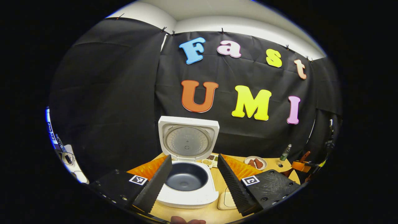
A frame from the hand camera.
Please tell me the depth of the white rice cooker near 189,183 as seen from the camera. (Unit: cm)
Around 34.6 cm.

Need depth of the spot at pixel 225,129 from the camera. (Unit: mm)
Around 787 mm.

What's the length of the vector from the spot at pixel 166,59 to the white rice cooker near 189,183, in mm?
Around 1070 mm.

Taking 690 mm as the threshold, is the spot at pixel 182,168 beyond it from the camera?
No.

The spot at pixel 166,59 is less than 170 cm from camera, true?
Yes.

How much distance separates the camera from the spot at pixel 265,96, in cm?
Around 68.7 cm.

